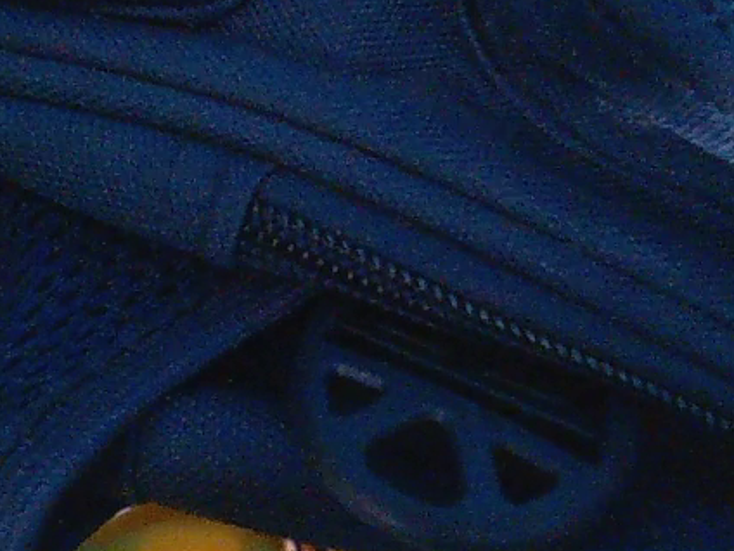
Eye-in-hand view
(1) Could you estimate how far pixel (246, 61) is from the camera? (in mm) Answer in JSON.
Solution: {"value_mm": 65}
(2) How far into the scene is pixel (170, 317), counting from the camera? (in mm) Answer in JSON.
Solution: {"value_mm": 68}
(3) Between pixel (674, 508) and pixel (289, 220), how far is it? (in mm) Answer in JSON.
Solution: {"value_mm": 45}
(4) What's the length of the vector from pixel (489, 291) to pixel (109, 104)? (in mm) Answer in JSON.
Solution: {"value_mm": 41}
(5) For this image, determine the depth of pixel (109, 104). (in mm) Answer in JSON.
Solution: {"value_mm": 64}
